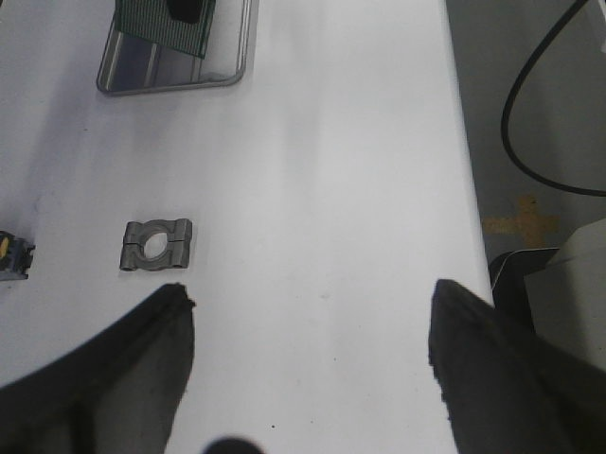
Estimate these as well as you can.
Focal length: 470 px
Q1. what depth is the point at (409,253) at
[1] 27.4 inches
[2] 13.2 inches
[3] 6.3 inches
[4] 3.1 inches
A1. 2

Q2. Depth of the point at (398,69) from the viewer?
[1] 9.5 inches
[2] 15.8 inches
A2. 2

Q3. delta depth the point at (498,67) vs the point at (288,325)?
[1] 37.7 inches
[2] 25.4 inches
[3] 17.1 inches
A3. 1

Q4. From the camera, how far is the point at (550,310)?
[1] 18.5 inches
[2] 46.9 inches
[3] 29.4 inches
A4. 3

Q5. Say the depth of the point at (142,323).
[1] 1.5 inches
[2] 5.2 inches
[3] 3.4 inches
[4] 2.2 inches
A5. 3

